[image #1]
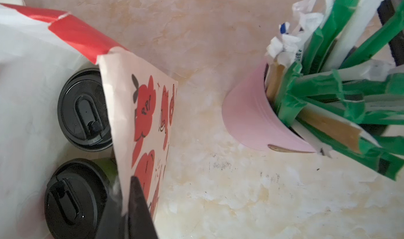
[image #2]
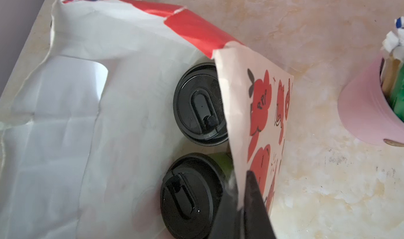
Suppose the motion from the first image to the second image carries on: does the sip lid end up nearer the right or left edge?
Right.

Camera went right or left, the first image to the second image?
Left.

